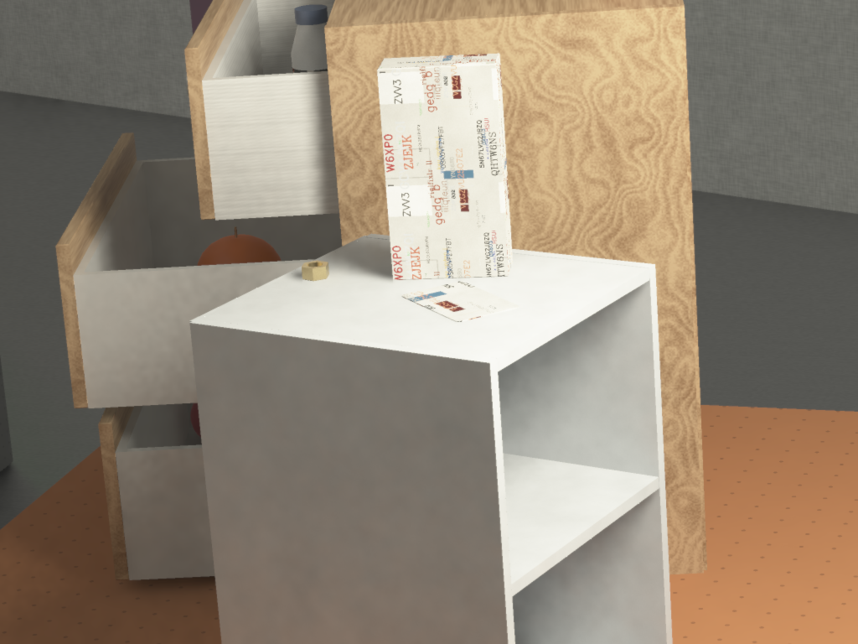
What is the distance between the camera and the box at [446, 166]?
2.08 metres

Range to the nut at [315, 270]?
2.12 metres

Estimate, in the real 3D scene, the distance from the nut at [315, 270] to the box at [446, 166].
0.13 metres

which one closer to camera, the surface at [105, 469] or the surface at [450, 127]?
the surface at [450, 127]

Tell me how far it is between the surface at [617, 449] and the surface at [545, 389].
0.08 metres

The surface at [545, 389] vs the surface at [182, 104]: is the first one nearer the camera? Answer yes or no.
yes

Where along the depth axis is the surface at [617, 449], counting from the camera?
2.16 metres

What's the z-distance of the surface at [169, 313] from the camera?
2.38 metres

